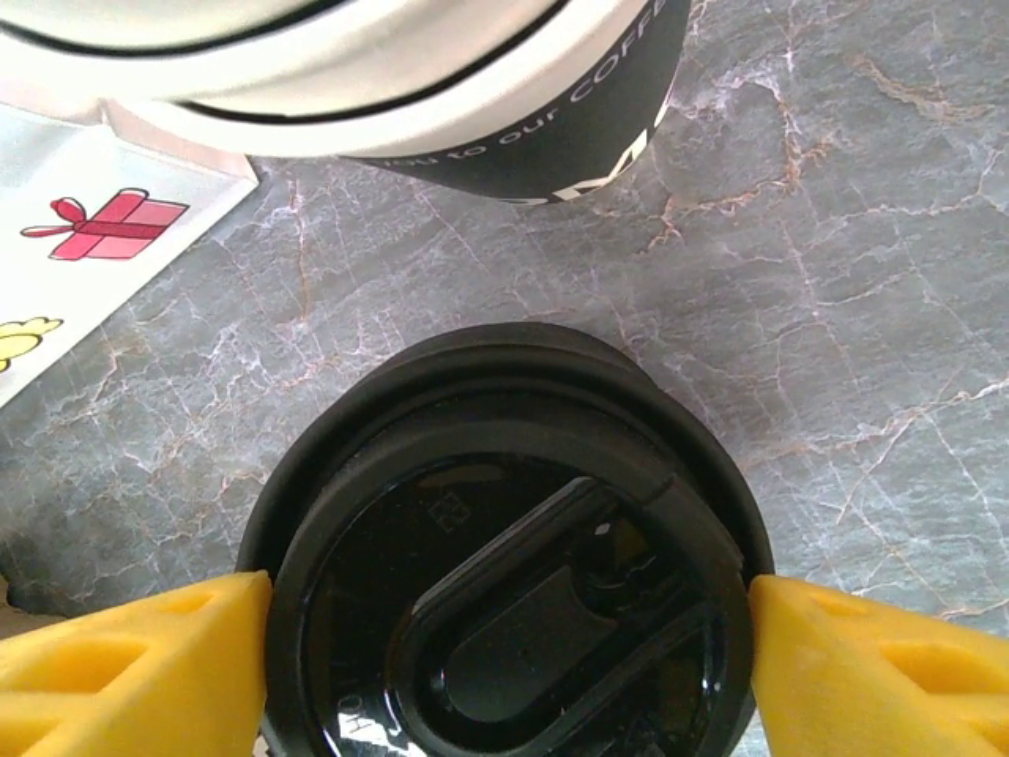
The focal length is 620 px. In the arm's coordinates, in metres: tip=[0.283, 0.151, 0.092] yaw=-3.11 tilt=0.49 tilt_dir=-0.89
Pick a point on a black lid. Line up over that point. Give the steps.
Black lid: at (510, 544)
Where the gripper would land: (513, 605)
Offset right in the picture ≈ 0.001 m
Offset up in the picture ≈ 0.012 m
Picture right, in the arm's axes = (cos(yaw), sin(yaw)) = (cos(-3.11), sin(-3.11)) = (-1.000, -0.032)
Picture up, in the arm's axes = (-sin(yaw), cos(yaw)) = (0.032, -1.000)
Move = offset right × picture right + offset up × picture up = 0.001 × (-1.000, -0.032) + 0.012 × (0.032, -1.000) = (-0.001, -0.012) m
New position = tip + move = (0.283, 0.151) + (-0.001, -0.012) = (0.282, 0.139) m
Distance to move = √((-0.001)² + (-0.012)²) = 0.012 m
Already lined up (within 0.02 m)? 0.012 < 0.02, so yes
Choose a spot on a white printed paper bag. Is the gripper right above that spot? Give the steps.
White printed paper bag: at (106, 196)
Where the gripper would land: (513, 605)
Offset right in the picture ≈ -0.118 m
Offset up in the picture ≈ 0.076 m
Picture right, in the arm's axes = (cos(yaw), sin(yaw)) = (cos(-3.11), sin(-3.11)) = (-1.000, -0.032)
Picture up, in the arm's axes = (-sin(yaw), cos(yaw)) = (0.032, -1.000)
Move = offset right × picture right + offset up × picture up = -0.118 × (-1.000, -0.032) + 0.076 × (0.032, -1.000) = (0.120, -0.072) m
New position = tip + move = (0.283, 0.151) + (0.120, -0.072) = (0.403, 0.079) m
Distance to move = √(0.120² + (-0.072)²) = 0.140 m
Lined up (within 0.02 m)? 0.140 ≥ 0.02, so no
